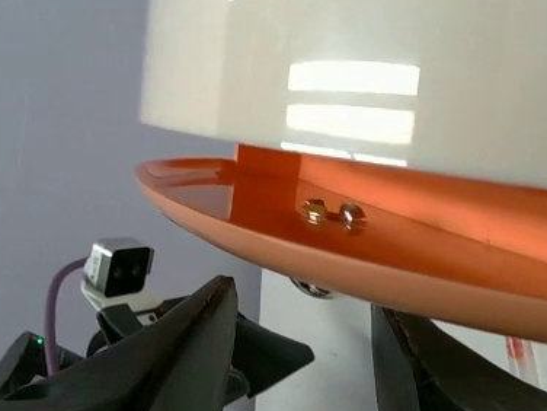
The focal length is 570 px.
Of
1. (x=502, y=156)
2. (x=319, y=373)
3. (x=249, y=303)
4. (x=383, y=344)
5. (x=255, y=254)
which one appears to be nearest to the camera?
(x=502, y=156)

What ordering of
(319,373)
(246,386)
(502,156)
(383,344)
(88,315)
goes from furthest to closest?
(88,315)
(319,373)
(246,386)
(383,344)
(502,156)

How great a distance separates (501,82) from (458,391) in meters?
0.040

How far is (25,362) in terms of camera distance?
43.9cm

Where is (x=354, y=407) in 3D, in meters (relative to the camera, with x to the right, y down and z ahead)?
(0.082, 0.204, 0.563)

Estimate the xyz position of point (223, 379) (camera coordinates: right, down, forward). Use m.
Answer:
(-0.011, 0.040, 0.130)

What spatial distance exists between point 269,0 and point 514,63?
0.038 metres

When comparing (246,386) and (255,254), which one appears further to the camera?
(246,386)

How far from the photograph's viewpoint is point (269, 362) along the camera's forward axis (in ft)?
1.484

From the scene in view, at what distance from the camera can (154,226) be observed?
836mm

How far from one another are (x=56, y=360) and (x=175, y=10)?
1.313 feet

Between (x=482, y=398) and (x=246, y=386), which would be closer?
(x=482, y=398)

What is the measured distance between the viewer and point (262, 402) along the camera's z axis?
2.711ft

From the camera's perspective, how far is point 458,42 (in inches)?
2.56

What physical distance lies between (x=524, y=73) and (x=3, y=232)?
2.655 feet

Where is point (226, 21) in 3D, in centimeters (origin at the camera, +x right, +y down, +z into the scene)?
(-0.7, -2.9, 9.1)

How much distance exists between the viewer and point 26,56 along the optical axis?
0.764 metres

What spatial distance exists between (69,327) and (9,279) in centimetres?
10.0

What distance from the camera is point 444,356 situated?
0.295 ft

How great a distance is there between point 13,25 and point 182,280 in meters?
0.401

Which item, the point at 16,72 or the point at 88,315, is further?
the point at 88,315

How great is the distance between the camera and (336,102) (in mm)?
77

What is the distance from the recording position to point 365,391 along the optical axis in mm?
541
